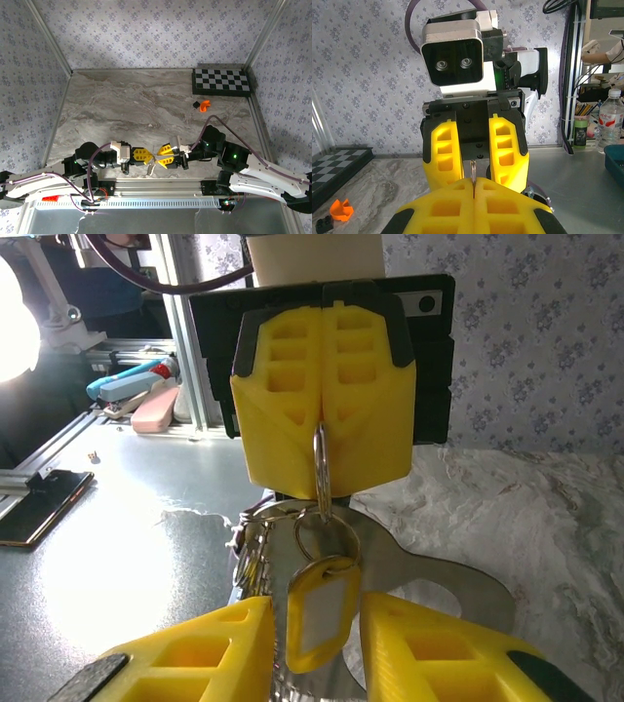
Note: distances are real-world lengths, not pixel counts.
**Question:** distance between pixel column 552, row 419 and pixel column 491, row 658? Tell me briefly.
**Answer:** The distance is about 0.786 m.

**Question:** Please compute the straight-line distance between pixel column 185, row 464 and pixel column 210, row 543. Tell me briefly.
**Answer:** I'd say 0.207 m.

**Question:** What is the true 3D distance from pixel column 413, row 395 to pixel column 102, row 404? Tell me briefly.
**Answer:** About 0.915 m apart.

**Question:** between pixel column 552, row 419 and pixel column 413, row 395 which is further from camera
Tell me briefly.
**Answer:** Pixel column 552, row 419 lies farther out.

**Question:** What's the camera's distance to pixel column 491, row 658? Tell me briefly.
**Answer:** It's 0.062 m away.

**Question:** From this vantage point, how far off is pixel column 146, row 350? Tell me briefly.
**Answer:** Roughly 1.122 m.

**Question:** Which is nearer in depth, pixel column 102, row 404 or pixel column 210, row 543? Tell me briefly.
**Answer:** Pixel column 210, row 543, by the look of it.

